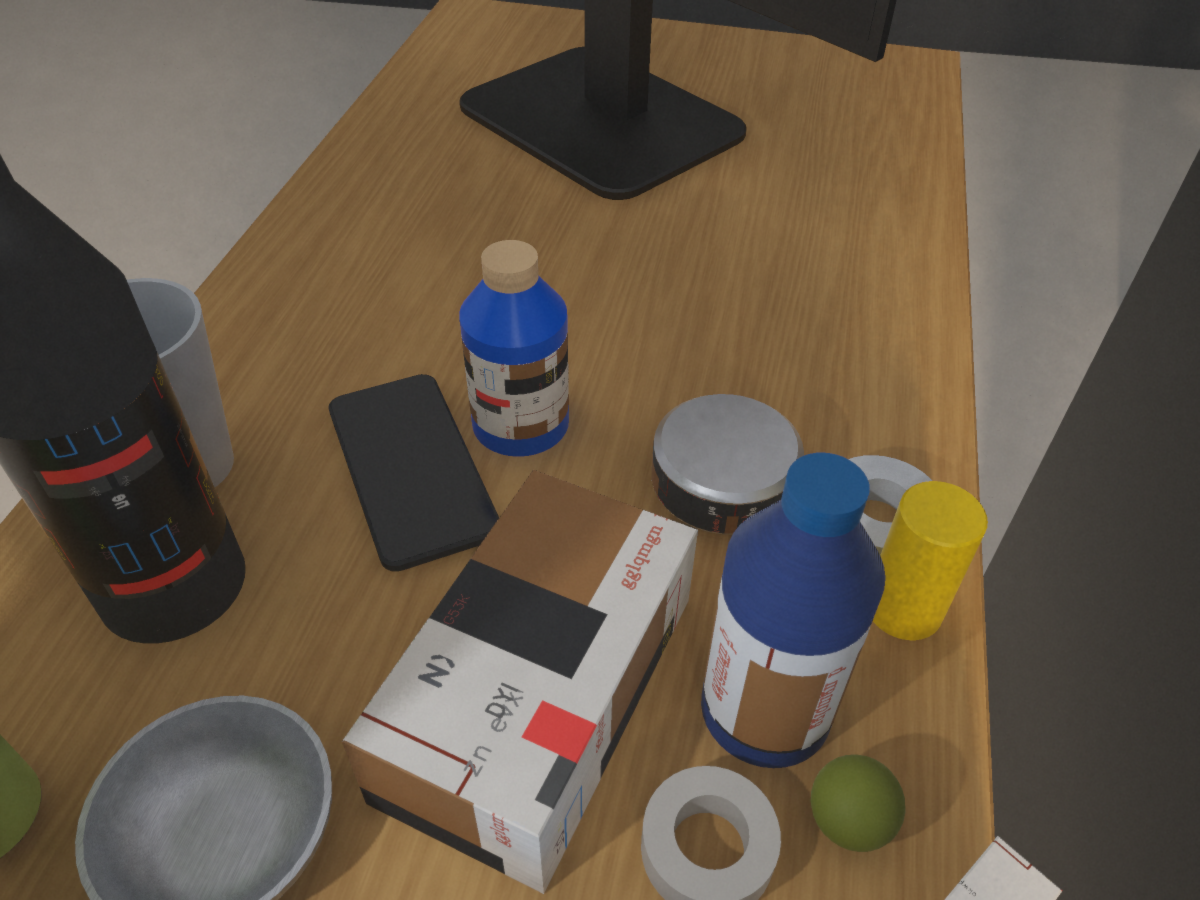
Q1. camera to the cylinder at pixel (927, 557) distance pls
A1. 45 cm

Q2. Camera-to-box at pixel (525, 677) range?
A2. 42 cm

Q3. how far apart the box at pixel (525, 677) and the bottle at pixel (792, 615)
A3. 12 cm

